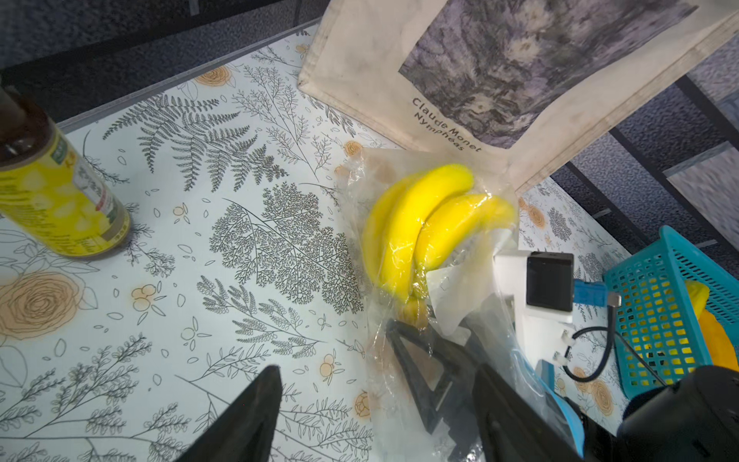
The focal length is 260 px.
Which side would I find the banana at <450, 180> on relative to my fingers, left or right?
right
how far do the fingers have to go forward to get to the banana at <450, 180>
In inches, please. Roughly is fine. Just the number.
7
